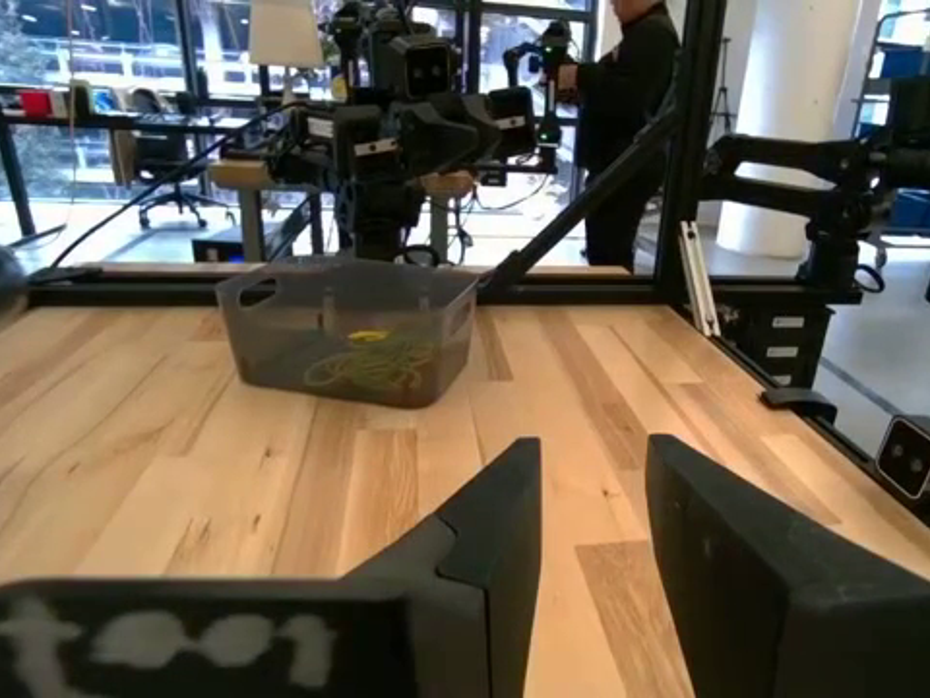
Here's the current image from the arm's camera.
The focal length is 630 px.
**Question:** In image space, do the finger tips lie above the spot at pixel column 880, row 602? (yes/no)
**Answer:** yes

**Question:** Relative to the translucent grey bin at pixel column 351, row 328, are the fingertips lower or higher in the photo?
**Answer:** lower

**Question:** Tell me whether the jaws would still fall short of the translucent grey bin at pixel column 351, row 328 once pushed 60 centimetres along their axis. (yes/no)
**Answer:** no

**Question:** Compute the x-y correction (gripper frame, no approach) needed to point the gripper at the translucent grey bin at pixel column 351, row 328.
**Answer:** left by 16.0 centimetres, then down by 9.1 centimetres

